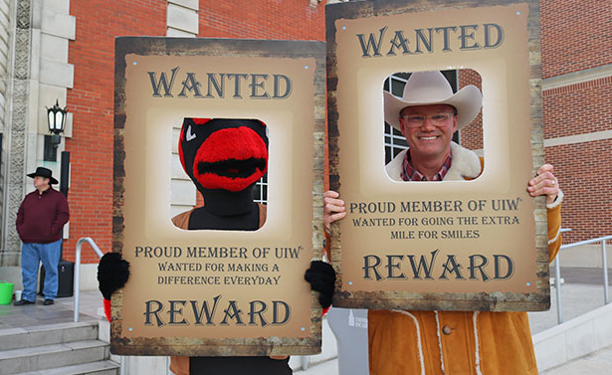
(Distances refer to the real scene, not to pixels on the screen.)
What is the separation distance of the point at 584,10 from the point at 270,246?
14821mm

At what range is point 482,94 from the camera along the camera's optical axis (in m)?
1.68

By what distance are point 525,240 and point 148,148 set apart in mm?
1306

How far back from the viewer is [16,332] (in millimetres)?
4493

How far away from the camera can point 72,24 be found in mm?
7299

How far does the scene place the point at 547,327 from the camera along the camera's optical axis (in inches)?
215

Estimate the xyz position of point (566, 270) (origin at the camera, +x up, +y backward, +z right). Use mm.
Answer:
(-2088, -12075, 6590)

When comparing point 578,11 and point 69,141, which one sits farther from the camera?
point 578,11

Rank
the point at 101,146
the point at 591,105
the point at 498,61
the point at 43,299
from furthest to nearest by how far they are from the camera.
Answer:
the point at 591,105 → the point at 101,146 → the point at 43,299 → the point at 498,61

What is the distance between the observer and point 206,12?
8702 mm

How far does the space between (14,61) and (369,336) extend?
7244mm

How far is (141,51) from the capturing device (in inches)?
65.0

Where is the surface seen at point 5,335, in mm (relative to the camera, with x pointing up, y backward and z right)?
(-1382, -4414, -2802)

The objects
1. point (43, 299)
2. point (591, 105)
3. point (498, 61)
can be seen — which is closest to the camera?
point (498, 61)

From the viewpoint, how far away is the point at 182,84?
1.64 metres

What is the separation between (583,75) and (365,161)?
1390 centimetres

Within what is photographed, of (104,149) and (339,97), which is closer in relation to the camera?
(339,97)

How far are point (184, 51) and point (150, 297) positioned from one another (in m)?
0.86

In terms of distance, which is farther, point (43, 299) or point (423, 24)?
point (43, 299)

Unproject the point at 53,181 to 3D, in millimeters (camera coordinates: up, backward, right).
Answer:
(79, -6292, -3357)

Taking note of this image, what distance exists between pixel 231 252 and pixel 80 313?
461cm

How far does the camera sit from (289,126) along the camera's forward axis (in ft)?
5.36

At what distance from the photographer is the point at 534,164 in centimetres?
158
